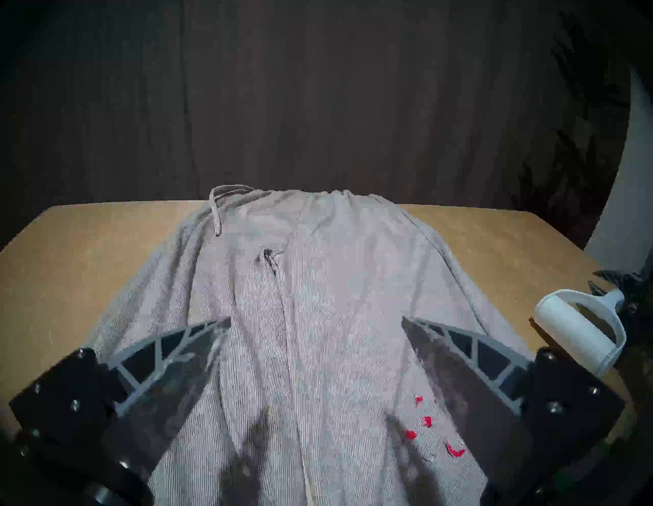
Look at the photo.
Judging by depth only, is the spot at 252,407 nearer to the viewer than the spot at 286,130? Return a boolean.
True
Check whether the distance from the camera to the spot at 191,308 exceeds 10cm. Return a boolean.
True
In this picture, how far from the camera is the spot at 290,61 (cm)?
86.1cm.
